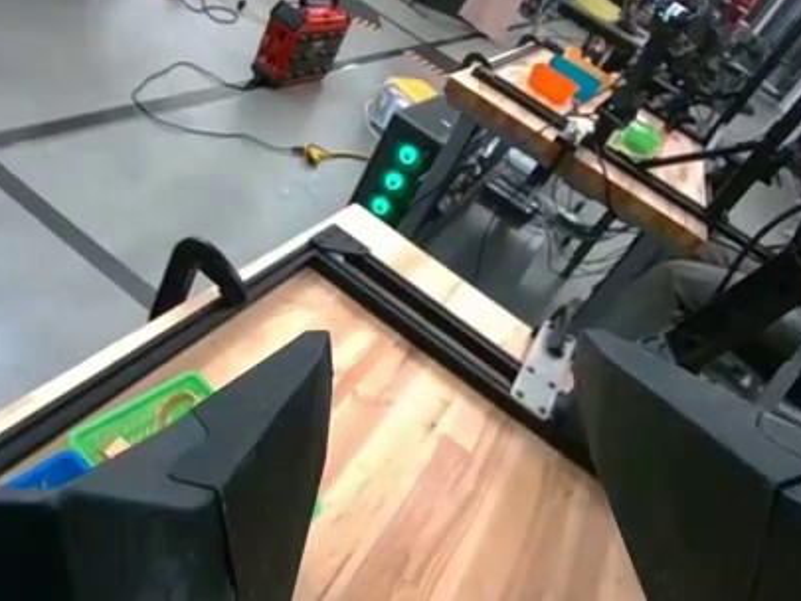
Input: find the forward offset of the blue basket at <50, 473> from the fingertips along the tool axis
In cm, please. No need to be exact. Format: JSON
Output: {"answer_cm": 24}
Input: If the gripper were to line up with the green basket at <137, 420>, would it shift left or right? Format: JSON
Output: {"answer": "left"}
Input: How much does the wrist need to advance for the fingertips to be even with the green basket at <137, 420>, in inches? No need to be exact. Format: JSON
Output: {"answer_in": 12}
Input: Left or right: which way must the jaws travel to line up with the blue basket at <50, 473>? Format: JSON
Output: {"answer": "left"}
